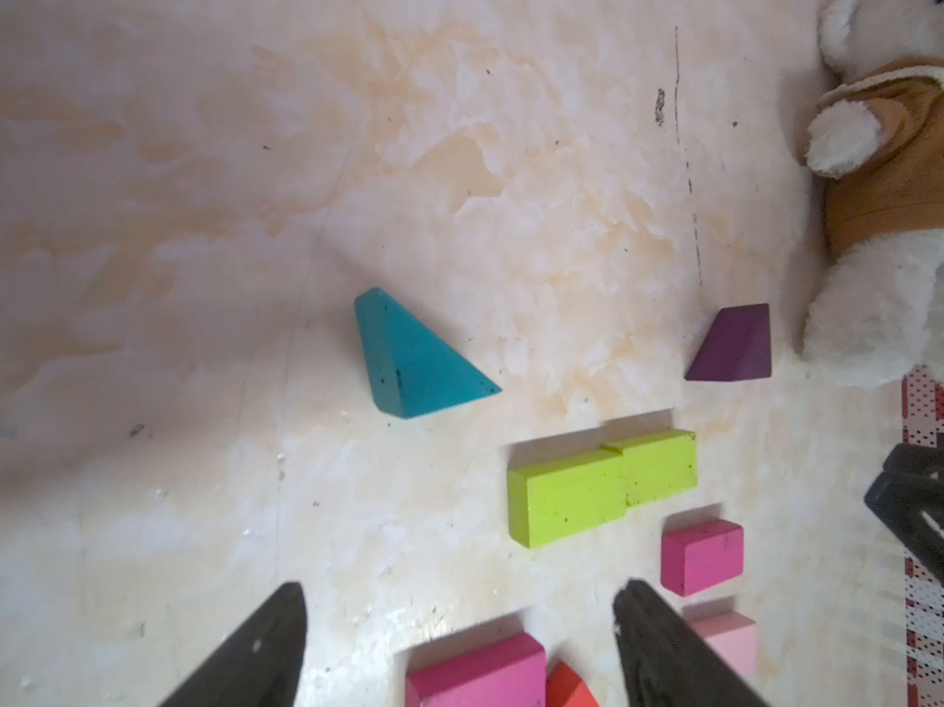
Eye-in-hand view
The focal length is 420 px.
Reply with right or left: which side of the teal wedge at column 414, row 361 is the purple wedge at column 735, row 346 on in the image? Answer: right
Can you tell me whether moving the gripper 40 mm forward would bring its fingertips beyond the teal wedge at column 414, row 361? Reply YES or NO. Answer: NO
